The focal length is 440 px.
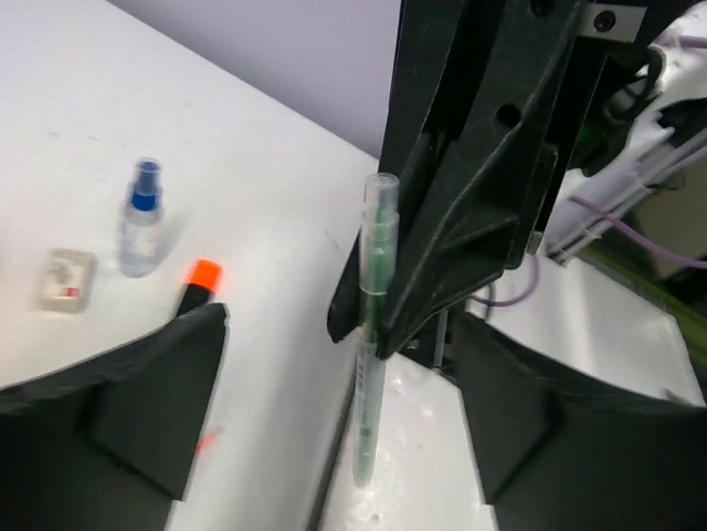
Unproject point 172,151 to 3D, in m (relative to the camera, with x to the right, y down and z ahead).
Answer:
(-0.220, -0.144, 0.527)

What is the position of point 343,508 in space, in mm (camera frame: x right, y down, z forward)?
(-9, 204, 368)

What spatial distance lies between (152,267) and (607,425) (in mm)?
431

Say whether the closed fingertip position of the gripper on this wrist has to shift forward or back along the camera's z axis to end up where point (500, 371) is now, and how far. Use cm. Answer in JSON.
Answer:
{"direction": "back", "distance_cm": 4.8}

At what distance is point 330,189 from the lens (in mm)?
620

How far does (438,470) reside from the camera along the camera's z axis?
16.94 inches

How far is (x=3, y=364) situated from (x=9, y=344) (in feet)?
0.05

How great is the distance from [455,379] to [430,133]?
413mm

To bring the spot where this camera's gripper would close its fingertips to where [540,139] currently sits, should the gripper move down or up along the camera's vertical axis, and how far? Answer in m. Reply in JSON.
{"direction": "up", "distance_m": 0.060}

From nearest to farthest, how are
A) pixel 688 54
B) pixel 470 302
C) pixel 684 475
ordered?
pixel 684 475 < pixel 688 54 < pixel 470 302

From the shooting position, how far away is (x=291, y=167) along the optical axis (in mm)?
609

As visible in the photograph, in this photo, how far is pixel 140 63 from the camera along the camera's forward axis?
59.6cm

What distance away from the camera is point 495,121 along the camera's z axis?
0.13 meters

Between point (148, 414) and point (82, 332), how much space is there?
1.057 ft

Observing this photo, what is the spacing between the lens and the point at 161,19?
68.0 cm

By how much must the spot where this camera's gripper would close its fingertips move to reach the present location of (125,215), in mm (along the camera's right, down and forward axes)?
(-183, -61, 207)

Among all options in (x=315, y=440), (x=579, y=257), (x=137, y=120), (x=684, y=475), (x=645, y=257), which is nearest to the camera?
(x=684, y=475)

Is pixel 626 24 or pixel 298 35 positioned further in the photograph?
pixel 298 35

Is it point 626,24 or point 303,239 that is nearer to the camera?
point 626,24

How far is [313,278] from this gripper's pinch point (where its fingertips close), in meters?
0.36

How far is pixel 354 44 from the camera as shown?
64.6cm

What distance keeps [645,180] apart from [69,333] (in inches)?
29.80

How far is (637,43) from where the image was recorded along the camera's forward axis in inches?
5.47

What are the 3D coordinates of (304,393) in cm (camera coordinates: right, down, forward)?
(-4.7, 11.9, 41.8)

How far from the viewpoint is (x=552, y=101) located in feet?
0.45

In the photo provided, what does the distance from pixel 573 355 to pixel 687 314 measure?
109.39 inches

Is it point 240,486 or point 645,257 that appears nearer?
point 240,486
